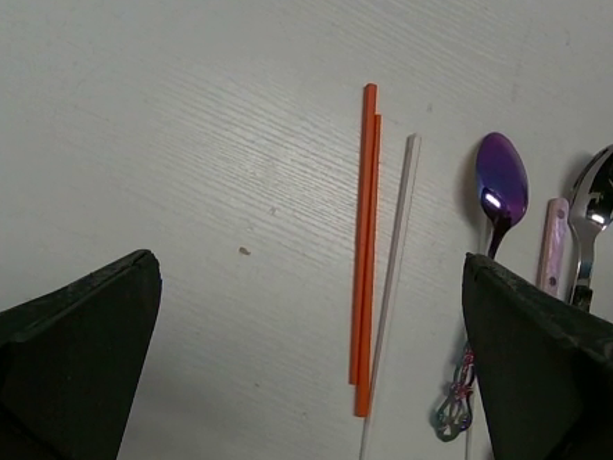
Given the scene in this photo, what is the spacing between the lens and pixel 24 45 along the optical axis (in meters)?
0.313

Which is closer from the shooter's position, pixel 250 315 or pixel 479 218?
pixel 250 315

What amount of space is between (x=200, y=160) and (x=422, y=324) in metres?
0.172

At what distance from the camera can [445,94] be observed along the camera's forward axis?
14.00 inches

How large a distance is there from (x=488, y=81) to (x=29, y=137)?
290 mm

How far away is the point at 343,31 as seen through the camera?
13.61 inches

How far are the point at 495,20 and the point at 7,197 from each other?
1.079ft

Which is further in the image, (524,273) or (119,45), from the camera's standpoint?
(524,273)

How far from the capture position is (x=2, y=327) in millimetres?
94

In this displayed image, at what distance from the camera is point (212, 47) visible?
0.331 meters

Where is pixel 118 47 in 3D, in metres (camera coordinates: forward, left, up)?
(0.322, 0.111, 0.108)

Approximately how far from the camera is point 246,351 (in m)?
0.327

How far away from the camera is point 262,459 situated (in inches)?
12.85

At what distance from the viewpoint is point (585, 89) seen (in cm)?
37.4

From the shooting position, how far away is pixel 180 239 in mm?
323

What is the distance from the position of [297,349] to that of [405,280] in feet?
0.263

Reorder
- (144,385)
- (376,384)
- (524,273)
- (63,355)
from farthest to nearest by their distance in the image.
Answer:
(524,273) > (376,384) > (144,385) > (63,355)

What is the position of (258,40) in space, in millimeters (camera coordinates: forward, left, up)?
(336, 30, 118)

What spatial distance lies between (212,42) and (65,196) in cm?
12.6

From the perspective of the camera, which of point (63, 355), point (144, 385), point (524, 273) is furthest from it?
point (524, 273)

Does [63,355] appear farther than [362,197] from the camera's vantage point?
No

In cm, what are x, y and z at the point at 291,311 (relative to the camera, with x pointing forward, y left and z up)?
(33.3, 0.8, -4.9)
